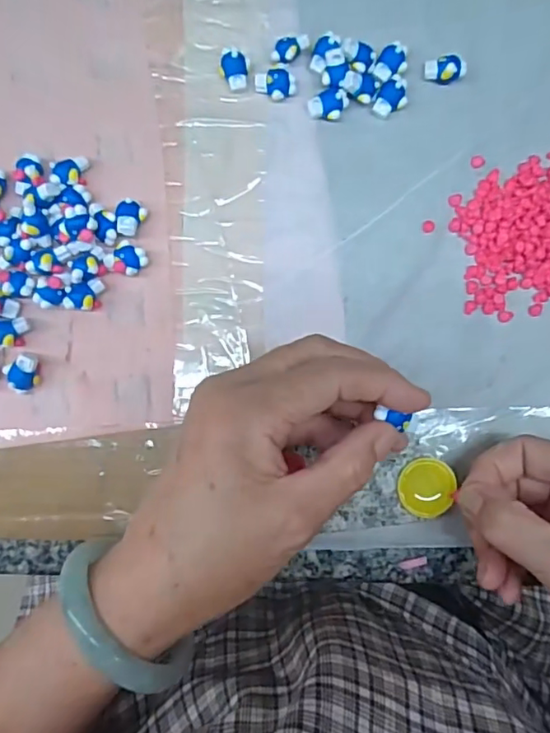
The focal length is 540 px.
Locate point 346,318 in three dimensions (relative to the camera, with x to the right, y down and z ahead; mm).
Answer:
(38, -26, 291)

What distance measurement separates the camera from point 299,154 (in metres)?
0.294

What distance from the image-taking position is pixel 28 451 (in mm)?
274

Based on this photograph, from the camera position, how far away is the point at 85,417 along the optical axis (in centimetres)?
28.1

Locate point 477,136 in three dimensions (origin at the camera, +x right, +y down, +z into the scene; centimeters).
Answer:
(11.2, -12.7, 30.0)

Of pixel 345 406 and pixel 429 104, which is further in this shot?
pixel 429 104

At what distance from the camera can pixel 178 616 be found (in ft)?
0.635

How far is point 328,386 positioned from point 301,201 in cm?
13.4

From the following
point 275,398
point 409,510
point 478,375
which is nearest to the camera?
point 275,398

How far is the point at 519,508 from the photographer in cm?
23.8

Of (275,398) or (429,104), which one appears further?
(429,104)

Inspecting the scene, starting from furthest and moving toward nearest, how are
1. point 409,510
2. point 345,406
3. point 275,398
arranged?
point 409,510, point 345,406, point 275,398

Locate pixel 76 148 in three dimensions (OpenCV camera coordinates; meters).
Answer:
(-0.106, -0.117, 0.291)

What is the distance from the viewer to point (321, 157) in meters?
0.295

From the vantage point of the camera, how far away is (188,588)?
0.622 feet

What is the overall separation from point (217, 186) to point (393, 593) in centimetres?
26.2

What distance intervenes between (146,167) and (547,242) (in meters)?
0.218

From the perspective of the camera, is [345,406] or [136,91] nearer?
[345,406]

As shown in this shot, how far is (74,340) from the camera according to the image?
0.283 meters

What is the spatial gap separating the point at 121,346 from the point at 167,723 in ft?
0.604

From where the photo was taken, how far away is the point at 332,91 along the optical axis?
0.954ft

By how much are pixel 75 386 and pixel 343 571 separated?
17.3cm

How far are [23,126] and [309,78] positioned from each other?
0.511 feet
